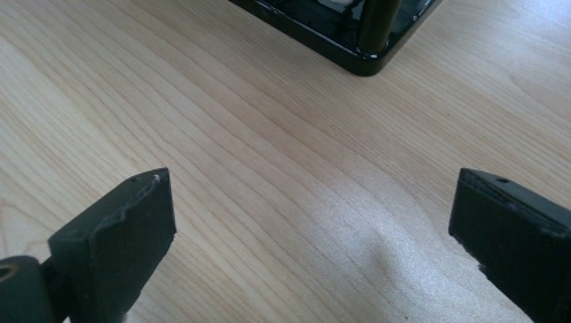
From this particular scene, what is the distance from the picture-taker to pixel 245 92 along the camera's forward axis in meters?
0.166

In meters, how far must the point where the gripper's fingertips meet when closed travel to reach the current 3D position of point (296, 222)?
0.032

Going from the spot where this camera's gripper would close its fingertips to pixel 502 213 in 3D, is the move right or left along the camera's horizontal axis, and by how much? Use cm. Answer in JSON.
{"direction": "right", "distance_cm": 4.5}

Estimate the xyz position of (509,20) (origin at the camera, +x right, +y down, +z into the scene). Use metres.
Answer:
(0.143, -0.089, 0.185)

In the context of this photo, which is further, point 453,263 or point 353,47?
point 353,47

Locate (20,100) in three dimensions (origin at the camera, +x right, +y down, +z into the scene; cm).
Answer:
(-15.3, -3.5, 16.8)

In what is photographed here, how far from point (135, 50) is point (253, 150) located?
0.104 metres

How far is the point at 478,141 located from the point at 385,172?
5.3 cm

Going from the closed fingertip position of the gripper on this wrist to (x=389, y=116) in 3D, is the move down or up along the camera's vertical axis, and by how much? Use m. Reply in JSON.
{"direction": "up", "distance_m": 0.031}

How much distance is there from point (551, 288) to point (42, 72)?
0.812 ft

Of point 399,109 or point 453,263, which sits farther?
point 399,109

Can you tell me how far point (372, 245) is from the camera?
0.430ft

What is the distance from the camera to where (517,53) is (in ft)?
0.570

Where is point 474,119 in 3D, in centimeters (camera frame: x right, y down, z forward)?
(10.2, -2.3, 15.6)

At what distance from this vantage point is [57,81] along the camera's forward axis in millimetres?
173

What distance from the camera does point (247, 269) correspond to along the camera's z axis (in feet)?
0.420

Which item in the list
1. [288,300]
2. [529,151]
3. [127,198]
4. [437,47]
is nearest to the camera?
[127,198]

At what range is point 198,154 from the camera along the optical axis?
5.95 inches

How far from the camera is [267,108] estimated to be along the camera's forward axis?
162mm

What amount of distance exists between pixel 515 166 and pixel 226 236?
0.145 m

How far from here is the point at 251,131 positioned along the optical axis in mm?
156

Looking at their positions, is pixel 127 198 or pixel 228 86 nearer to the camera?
pixel 127 198

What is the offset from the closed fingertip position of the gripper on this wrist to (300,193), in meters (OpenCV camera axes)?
(-0.001, 0.009, 0.029)

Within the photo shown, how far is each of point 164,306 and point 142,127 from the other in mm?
92

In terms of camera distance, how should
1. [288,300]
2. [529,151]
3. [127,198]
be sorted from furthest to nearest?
1. [529,151]
2. [288,300]
3. [127,198]

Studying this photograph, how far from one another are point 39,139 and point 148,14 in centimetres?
10.3

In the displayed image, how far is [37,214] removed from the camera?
14.0 centimetres
